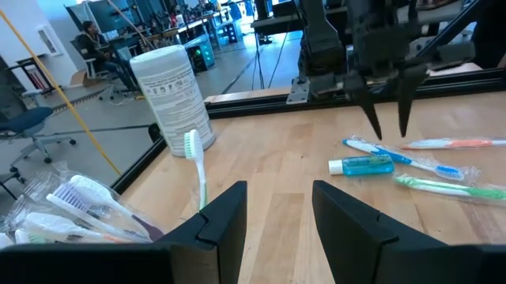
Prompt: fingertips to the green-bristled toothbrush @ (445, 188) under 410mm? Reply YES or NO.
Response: YES

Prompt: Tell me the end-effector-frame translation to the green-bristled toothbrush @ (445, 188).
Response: 228mm to the right, 106mm down, 184mm forward

